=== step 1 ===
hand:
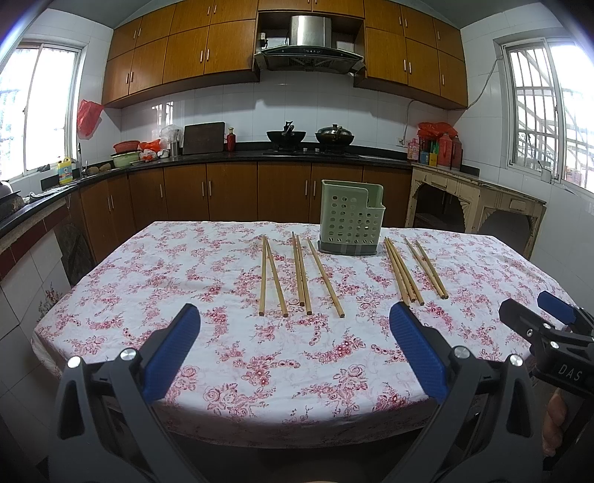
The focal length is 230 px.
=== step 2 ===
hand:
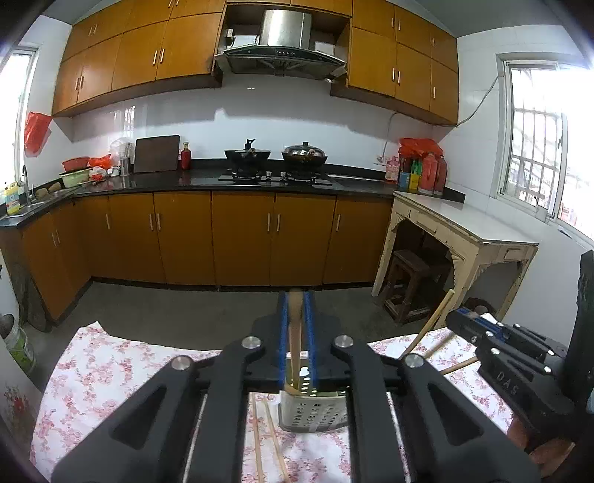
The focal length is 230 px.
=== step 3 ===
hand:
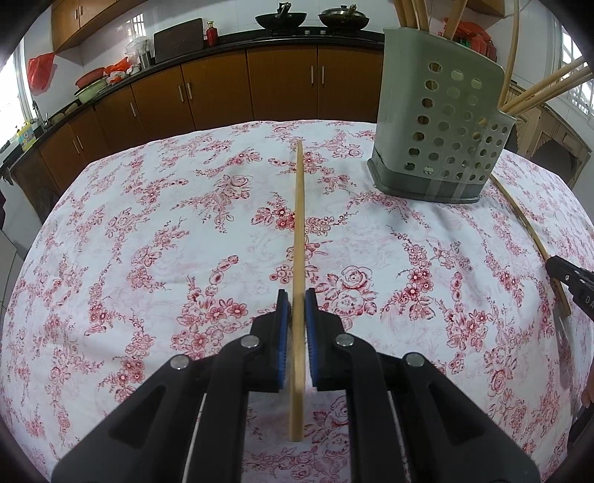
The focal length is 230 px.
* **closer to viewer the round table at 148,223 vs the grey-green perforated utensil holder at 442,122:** the grey-green perforated utensil holder
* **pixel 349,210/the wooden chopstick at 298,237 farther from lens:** pixel 349,210
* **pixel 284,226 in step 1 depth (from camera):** 24.1 inches
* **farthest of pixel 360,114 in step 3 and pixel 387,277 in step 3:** pixel 360,114 in step 3
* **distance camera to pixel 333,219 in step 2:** 57.0 inches
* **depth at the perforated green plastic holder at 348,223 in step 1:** 17.6 inches
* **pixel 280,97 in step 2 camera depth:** 61.4 inches
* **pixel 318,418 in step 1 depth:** 6.6 inches
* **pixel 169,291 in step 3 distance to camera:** 5.3 inches
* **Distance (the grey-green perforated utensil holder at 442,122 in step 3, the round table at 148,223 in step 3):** 10.2 inches
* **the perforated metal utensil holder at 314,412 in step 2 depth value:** 9.4 inches
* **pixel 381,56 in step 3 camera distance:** 35.1 inches
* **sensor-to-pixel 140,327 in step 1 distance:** 9.6 inches
